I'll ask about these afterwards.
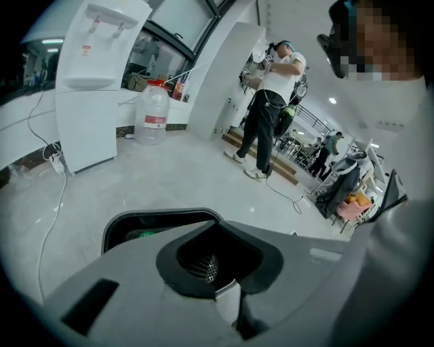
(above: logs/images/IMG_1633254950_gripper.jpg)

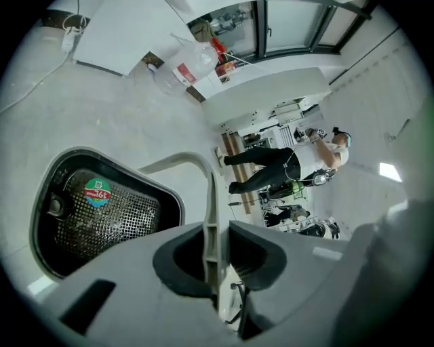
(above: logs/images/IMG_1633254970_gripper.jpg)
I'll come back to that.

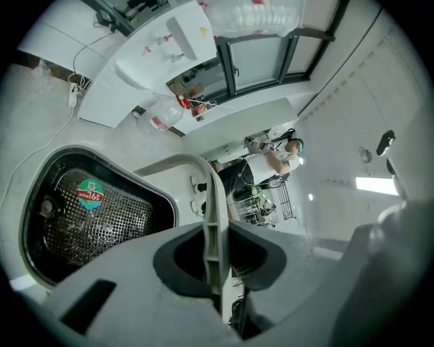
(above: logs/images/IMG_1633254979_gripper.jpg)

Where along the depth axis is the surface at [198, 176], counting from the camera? 1.86 metres
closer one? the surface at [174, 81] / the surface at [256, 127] the surface at [174, 81]
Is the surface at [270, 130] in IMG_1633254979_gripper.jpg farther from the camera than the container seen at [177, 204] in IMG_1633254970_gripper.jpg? yes
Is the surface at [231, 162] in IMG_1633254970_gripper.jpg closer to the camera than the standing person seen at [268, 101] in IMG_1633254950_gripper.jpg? no
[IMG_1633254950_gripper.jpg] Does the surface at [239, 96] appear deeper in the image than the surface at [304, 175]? no
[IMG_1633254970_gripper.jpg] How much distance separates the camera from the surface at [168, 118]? 0.63 metres
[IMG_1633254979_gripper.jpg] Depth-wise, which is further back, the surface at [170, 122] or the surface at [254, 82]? the surface at [254, 82]
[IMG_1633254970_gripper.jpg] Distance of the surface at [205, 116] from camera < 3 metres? yes
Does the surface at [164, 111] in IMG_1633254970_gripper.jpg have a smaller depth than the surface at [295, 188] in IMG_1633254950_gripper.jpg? yes
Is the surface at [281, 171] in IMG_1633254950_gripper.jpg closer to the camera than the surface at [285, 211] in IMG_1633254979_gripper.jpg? yes
